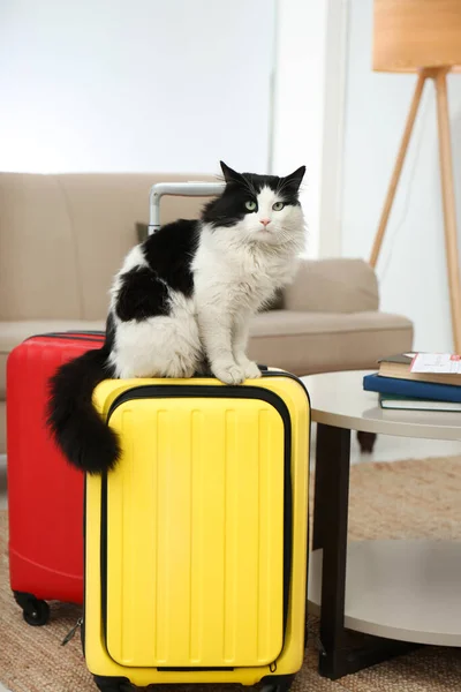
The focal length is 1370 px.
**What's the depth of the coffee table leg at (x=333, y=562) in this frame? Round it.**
2.3 m

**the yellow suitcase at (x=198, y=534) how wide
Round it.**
0.4 m

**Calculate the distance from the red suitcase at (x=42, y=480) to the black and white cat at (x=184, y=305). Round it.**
0.5 m

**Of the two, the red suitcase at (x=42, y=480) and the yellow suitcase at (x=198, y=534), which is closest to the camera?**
the yellow suitcase

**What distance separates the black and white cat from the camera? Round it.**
2.3 m

